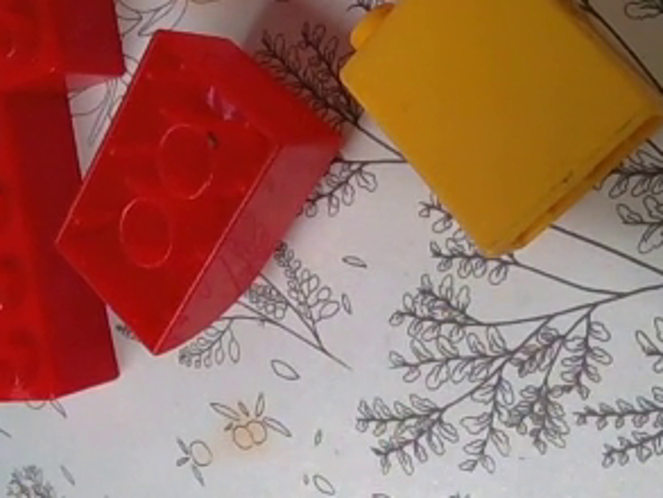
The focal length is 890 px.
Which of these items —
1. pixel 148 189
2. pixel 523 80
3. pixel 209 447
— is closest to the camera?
pixel 523 80

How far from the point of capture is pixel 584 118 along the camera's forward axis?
0.122m

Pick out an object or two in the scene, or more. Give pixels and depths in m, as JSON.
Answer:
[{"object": "yellow lego", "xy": [503, 87], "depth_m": 0.127}]

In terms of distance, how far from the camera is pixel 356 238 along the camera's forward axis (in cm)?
16.1

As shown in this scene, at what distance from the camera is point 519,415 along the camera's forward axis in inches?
5.83

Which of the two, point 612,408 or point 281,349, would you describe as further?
point 281,349

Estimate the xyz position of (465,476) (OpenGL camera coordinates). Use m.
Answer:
(0.024, -0.040, -0.154)

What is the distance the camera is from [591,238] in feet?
0.455

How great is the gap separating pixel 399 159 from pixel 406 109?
0.020 m

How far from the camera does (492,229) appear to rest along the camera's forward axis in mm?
131

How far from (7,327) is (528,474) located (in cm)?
11.0

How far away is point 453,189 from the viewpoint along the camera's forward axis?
0.133 metres

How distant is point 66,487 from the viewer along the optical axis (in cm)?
21.0

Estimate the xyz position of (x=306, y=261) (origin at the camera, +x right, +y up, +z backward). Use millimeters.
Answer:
(-5, -3, -167)

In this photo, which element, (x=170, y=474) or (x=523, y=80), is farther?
(x=170, y=474)

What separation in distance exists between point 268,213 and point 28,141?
0.064 meters

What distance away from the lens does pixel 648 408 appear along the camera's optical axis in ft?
0.448

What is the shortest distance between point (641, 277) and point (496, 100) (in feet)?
0.117
